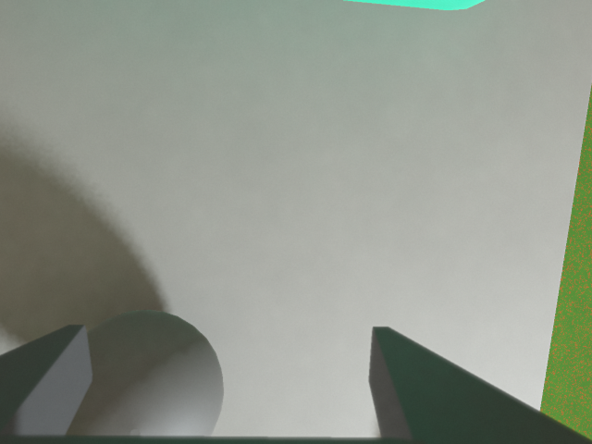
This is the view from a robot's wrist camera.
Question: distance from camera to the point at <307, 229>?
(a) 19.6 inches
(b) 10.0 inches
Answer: (b) 10.0 inches

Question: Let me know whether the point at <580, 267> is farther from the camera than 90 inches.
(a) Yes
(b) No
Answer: (b) No

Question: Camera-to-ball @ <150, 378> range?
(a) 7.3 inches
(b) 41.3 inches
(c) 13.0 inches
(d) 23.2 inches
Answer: (a) 7.3 inches

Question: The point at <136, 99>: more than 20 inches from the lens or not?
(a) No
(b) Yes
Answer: (a) No

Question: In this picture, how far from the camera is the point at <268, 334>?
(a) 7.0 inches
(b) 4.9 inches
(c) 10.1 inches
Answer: (c) 10.1 inches

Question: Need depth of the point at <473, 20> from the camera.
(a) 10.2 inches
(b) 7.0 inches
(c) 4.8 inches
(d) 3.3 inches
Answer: (a) 10.2 inches

